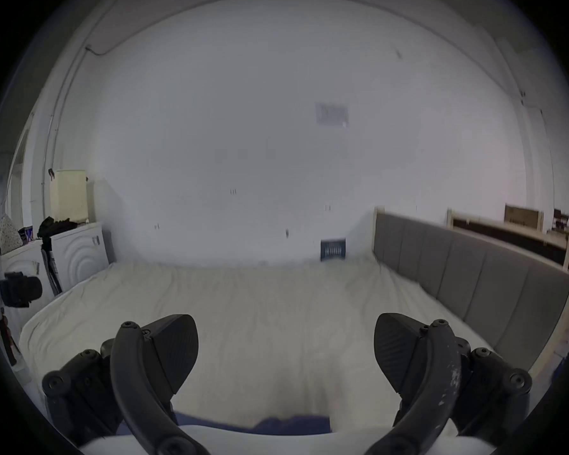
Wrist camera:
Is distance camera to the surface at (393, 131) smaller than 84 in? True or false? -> True
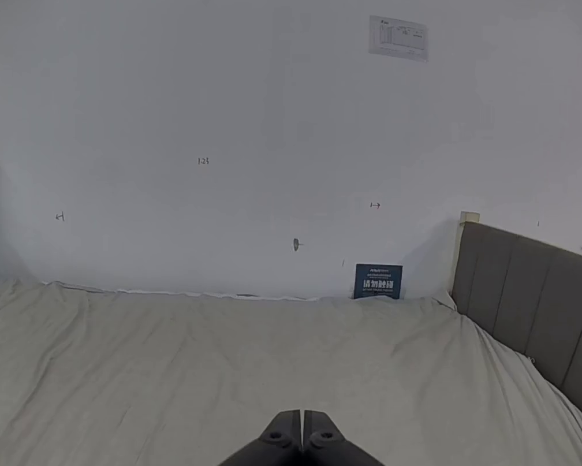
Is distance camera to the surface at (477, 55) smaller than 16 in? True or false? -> False
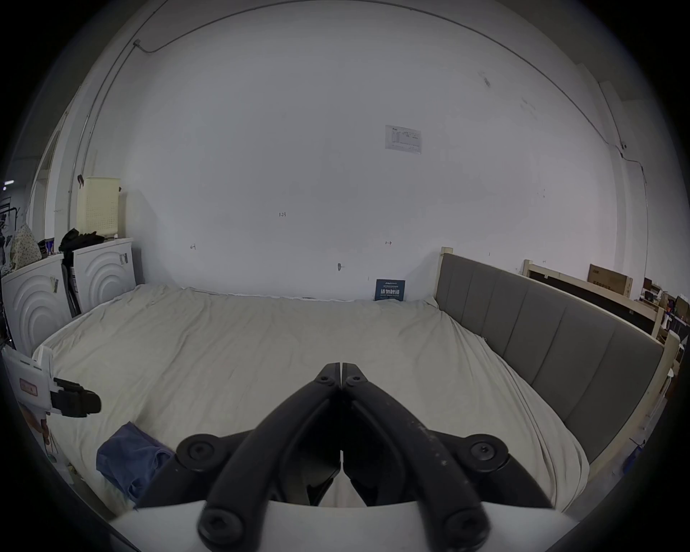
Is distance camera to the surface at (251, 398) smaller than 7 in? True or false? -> False
